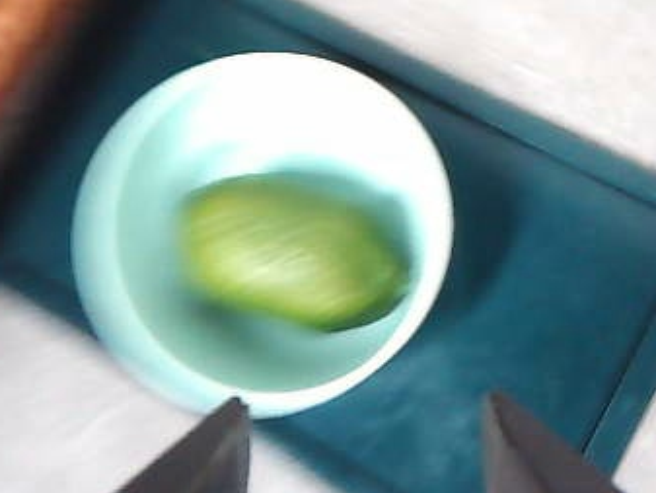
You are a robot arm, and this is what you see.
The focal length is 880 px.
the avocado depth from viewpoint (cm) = 28.7
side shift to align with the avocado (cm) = 2.3 to the left
